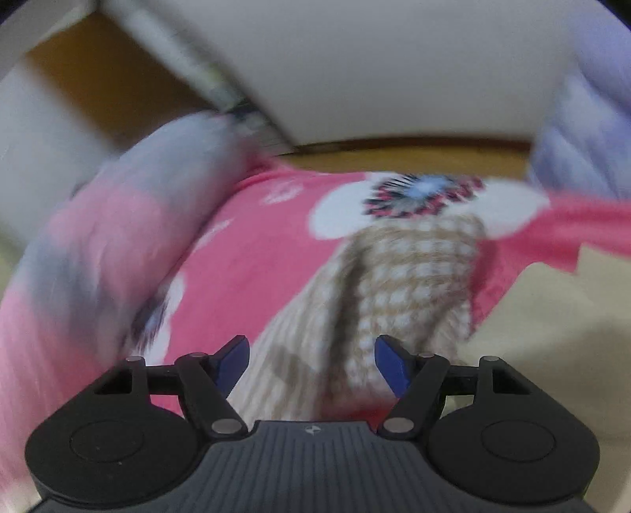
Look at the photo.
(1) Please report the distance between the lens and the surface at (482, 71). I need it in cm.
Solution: 63.9
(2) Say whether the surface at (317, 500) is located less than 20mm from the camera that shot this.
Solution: no
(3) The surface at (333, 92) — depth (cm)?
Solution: 109.8
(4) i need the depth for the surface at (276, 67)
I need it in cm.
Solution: 110.2
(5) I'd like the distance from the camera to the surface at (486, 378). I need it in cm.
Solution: 7.1
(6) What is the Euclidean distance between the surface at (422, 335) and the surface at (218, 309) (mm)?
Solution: 254
